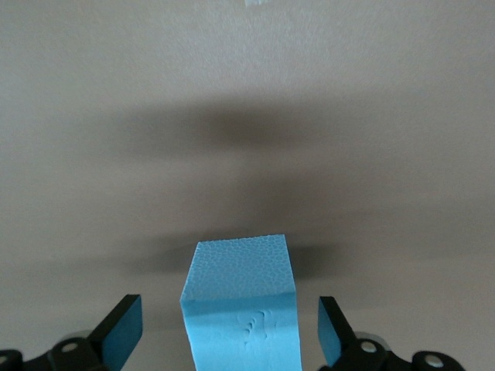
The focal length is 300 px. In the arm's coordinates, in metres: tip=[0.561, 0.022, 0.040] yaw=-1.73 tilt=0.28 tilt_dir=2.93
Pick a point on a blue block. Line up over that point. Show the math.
Blue block: at (240, 301)
Going straight down, the gripper lands at: (231, 302)
Gap right in the picture ≈ 0.007 m
Gap up in the picture ≈ 0.019 m
Picture right, in the arm's axes = (cos(yaw), sin(yaw)) = (cos(-1.73), sin(-1.73)) = (-0.159, -0.987)
Picture up, in the arm's axes = (-sin(yaw), cos(yaw)) = (0.987, -0.159)
Move = gap right × picture right + gap up × picture up = 0.007 × (-0.159, -0.987) + 0.019 × (0.987, -0.159) = (0.018, -0.010) m
Target = tip + move = (0.561, 0.022) + (0.018, -0.010) = (0.579, 0.012) m
Length of the move = √(0.018² + (-0.010)²) = 0.021 m
Lined up before moving (within 0.02 m)? 0.021 ≥ 0.02, so no
